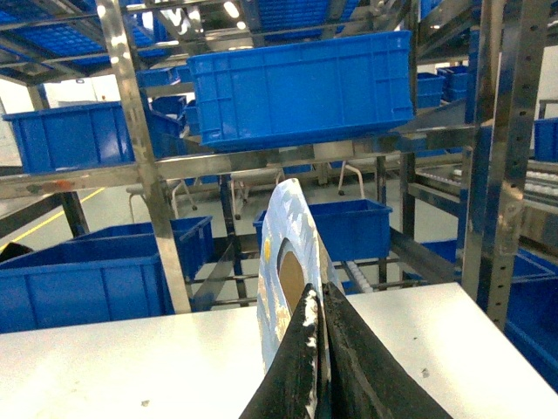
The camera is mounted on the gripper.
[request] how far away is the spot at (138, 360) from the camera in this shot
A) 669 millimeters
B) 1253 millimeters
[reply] A
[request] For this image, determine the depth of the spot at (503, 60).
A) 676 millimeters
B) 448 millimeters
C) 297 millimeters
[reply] A
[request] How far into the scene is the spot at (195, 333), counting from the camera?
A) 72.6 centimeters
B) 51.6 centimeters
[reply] A
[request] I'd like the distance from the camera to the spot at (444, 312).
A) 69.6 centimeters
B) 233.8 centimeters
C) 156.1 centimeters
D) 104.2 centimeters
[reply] A
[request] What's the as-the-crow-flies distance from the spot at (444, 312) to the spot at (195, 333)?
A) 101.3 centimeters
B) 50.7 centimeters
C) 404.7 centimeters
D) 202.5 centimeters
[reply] B
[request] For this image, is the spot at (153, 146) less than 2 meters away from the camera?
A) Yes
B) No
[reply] A
